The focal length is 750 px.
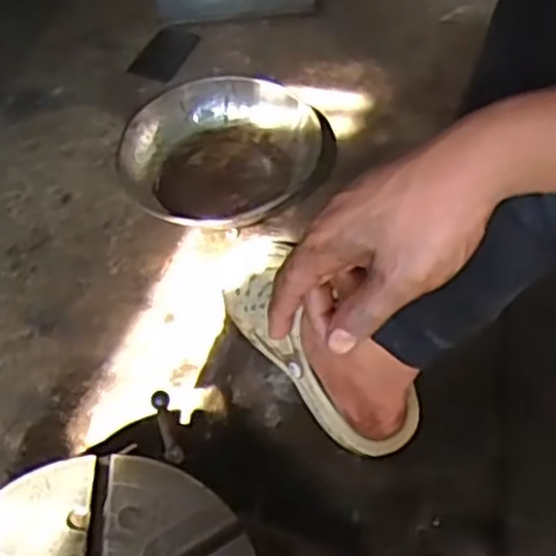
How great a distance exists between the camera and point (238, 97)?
3.500 ft

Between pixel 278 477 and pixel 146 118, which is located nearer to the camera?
pixel 278 477

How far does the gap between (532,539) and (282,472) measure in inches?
9.16

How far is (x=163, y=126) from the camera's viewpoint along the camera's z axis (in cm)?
105.2

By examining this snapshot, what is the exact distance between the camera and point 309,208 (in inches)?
37.98

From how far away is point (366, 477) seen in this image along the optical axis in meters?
0.731

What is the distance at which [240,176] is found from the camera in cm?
104.3

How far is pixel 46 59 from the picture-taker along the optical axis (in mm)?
1277

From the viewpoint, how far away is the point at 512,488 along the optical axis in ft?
2.286

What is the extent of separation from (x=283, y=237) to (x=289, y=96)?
22.1cm

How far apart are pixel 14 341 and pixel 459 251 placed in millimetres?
650

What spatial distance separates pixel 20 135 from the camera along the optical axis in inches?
44.60

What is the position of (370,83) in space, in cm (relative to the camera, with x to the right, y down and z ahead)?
(14.4, -30.3, 116.6)

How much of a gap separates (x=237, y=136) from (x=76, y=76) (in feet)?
1.097

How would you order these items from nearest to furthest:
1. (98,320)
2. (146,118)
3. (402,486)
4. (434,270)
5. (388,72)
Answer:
(434,270) < (402,486) < (98,320) < (146,118) < (388,72)

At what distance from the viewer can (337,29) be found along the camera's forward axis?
4.307 ft

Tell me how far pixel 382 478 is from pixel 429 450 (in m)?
0.053

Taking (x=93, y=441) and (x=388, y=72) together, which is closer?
(x=93, y=441)

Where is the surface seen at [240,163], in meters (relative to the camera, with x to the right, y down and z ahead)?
(-0.053, -0.160, 1.053)

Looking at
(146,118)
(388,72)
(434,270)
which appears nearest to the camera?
(434,270)

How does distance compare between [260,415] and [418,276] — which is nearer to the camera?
[418,276]

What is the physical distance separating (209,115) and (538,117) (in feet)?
2.622

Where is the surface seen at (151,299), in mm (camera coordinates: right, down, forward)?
(-148, 25, 891)
